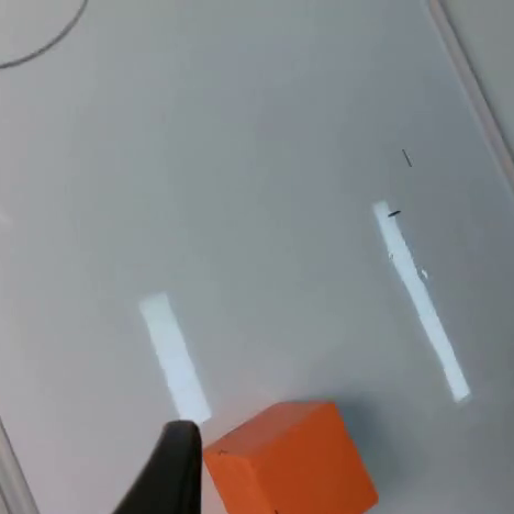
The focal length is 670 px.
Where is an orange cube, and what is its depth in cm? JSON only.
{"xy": [287, 469], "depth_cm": 28.0}
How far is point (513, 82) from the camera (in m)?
0.496
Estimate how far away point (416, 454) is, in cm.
37.1
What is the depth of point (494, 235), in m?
0.439
